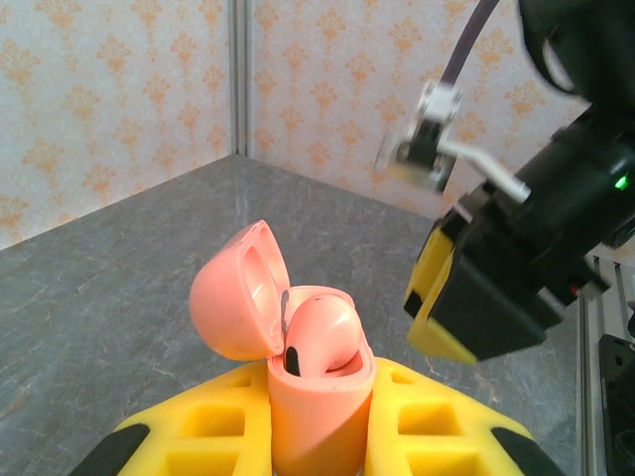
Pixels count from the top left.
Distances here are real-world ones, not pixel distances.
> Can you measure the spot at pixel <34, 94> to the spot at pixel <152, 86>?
19.5 centimeters
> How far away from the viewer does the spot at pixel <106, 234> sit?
57.8 centimeters
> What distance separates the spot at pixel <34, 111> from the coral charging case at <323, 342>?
62.9 centimeters
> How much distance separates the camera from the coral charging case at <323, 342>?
7.6 centimeters
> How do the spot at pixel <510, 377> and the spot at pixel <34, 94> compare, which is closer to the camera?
the spot at pixel <510, 377>
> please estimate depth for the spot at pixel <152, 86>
67.9 centimeters
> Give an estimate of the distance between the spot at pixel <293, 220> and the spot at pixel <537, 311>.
49.2 centimeters
